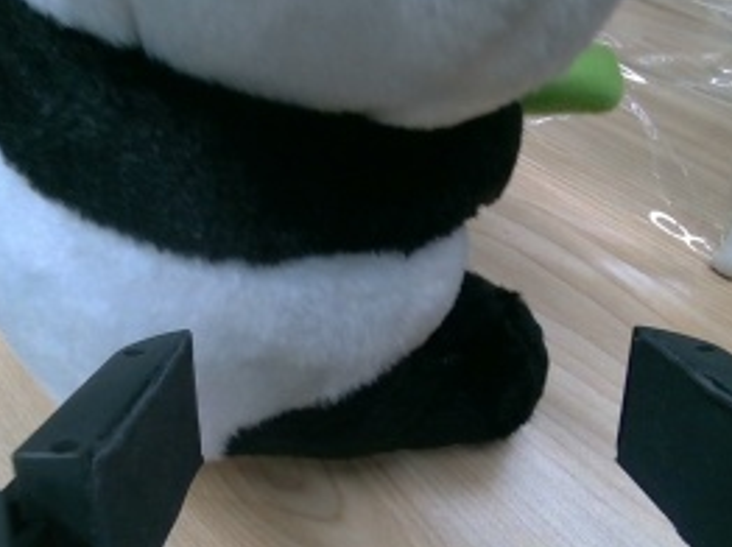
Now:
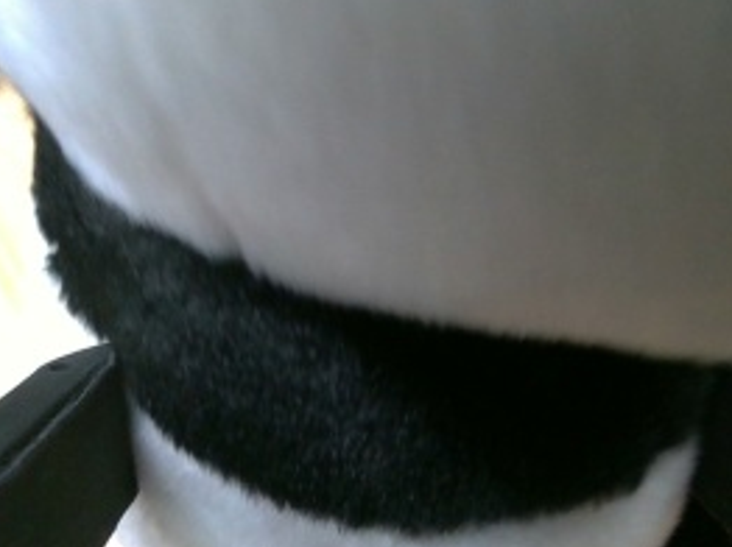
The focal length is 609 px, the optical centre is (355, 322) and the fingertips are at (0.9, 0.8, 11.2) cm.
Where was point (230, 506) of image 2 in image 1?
[126, 257]
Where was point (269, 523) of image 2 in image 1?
[154, 267]
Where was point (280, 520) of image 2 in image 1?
[162, 263]
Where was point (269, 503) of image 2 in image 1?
[154, 249]
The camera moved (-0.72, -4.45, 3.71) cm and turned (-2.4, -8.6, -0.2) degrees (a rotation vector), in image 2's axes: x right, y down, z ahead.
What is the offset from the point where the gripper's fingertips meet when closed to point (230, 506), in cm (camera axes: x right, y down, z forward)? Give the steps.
Match in image 1: (126, 257)
Lens distortion: small
With the camera's turn undone = (126, 257) rotated by (2.4, 8.6, 0.2) degrees = (225, 234)
Shift in y = 234 - 506 = -272 px
Pixels from centre = 234 - 322 = -88 px
Depth = (focal length × move down - pixels from centre × move ahead) / shift = (609 × (-4.45) - (-88) × 3.71) / (-272) = (-2710.05 - (-326.48)) / (-272) = -2383.57 / (-272) = 8.8 cm
Right of the camera = (x - centre x) × depth / focal length = (230 - 355) × 8.8 / 609 = -1.8 cm
Down from the camera = (y - centre y) × depth / focal length = (506 - 322) × 8.8 / 609 = 2.7 cm
Offset = (right, down, depth) - fingertips = (-1.8, 2.7, 8.8) - (0.9, 0.8, 11.2) = (-2.7, 1.9, -2.4) cm
Between the fingers? maybe
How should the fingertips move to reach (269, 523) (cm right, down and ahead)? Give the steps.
Match in image 1: (154, 267)
Lens distortion: small
With the camera's turn undone = (154, 267) rotated by (2.4, 8.6, 0.2) degrees = (251, 243)
Shift in y = 243 - 523 = -280 px
Pixels from centre = 243 - 322 = -79 px
Depth = (focal length × move down - pixels from centre × move ahead) / shift = (609 × (-4.45) - (-79) × 3.71) / (-280) = (-2710.05 - (-293.09)) / (-280) = -2416.96 / (-280) = 8.6 cm
Right of the camera = (x - centre x) × depth / focal length = (269 - 355) × 8.6 / 609 = -1.2 cm
Down from the camera = (y - centre y) × depth / focal length = (523 - 322) × 8.6 / 609 = 2.8 cm
Offset = (right, down, depth) - fingertips = (-1.2, 2.8, 8.6) - (0.9, 0.8, 11.2) = (-2.1, 2.0, -2.6) cm
Between the fingers? maybe
